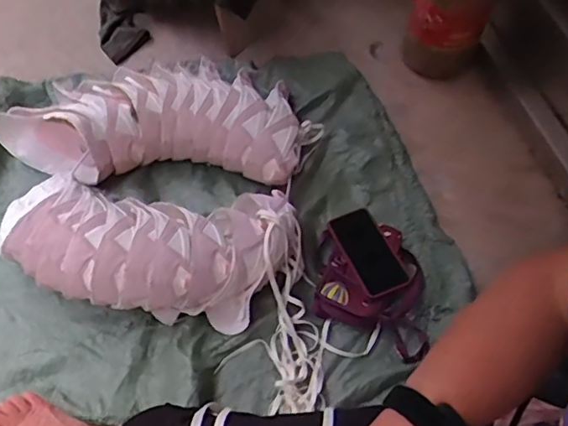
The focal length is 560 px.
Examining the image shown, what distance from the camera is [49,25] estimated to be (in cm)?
131.0

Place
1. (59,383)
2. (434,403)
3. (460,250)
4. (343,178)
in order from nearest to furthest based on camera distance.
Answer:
(434,403) < (59,383) < (460,250) < (343,178)

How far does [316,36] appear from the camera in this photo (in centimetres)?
138.9

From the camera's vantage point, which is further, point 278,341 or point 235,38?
point 235,38

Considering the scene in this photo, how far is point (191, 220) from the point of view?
0.911 meters

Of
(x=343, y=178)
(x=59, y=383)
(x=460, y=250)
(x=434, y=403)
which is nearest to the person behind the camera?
(x=434, y=403)

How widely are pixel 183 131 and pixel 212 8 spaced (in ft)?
1.109

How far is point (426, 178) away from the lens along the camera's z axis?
106.8 cm

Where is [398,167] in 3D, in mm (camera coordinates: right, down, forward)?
(219, -87, 1070)

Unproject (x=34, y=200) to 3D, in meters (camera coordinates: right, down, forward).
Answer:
(-0.461, -0.024, 1.026)

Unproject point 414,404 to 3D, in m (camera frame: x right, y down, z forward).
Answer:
(0.090, 0.132, 0.388)

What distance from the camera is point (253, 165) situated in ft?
3.279

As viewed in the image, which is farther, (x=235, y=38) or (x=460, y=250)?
(x=235, y=38)

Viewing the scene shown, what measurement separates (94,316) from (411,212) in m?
0.586

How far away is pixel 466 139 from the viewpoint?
111.6 centimetres

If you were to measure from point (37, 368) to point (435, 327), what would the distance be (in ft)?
2.092

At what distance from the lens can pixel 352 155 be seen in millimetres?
1064

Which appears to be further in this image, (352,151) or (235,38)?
(235,38)

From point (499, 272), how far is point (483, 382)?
61.6 centimetres

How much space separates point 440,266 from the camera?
37.96 inches

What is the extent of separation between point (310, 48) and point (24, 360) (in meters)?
0.968

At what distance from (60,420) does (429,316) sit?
0.579 m

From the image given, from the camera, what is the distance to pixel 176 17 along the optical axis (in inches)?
49.86
